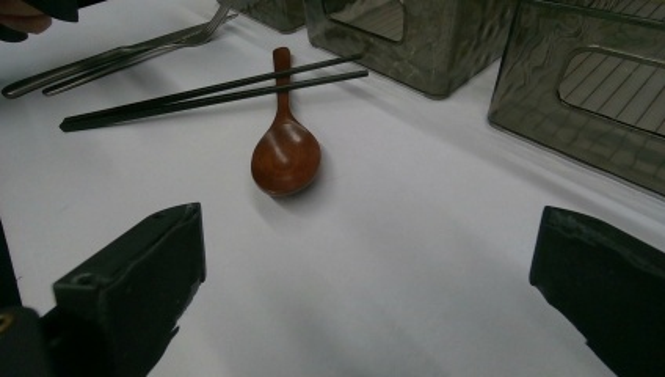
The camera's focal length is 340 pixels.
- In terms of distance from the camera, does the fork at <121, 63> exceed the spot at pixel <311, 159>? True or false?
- true
